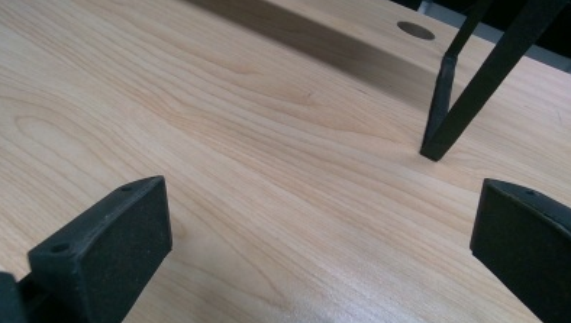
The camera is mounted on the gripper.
pixel column 429, row 142 camera range = 20.5 centimetres.
pixel column 484, row 155 camera range = 22.8 centimetres.
pixel column 145, row 138 camera range = 17.6 centimetres.
pixel column 258, row 91 camera range = 22.9 centimetres.
pixel column 19, row 264 camera range = 11.8 centimetres.
pixel column 409, row 184 camera range = 19.0 centimetres.
measured depth of pixel column 338, row 41 = 32.3 centimetres.
pixel column 429, row 142 to pixel column 258, row 91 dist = 12.3 centimetres.
